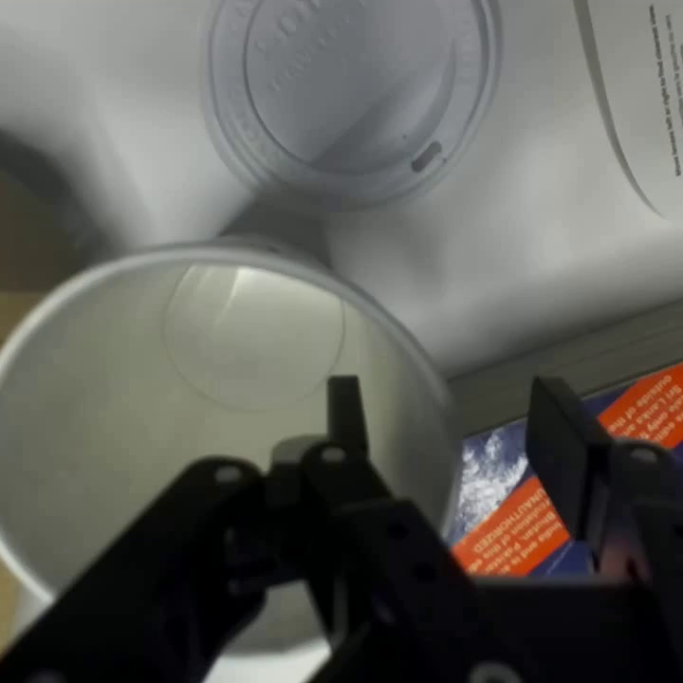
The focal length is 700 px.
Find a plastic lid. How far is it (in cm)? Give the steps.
Pixel: (348, 96)
Edge pixels: (207, 104), (486, 104)
Size in the image = 486 - 207 = 279 px
Real size: about 8.7 cm
Depth = focal length * real size / size in the image = 700 * 8.7 / 279 = 21.8 cm
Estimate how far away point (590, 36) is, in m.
0.217
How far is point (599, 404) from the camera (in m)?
0.212
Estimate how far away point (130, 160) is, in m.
0.228
